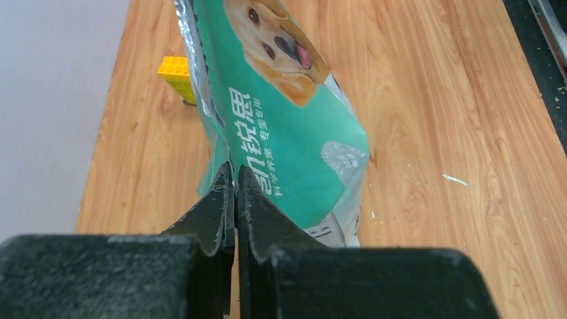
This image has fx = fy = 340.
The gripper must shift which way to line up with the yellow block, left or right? Looks like left.
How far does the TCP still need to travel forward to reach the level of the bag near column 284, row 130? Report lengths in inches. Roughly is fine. Looks like 2 inches.
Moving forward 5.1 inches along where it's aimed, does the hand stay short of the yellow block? yes
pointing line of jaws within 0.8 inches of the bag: no
